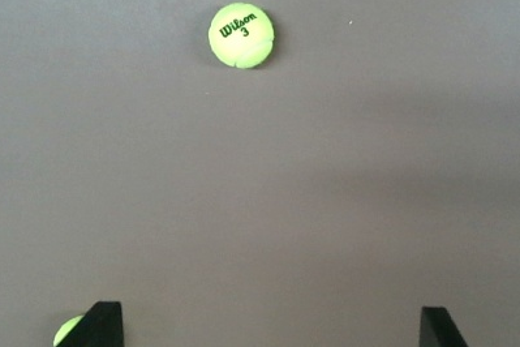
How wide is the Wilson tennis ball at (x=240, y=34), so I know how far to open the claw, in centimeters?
Approx. 6.6 centimeters
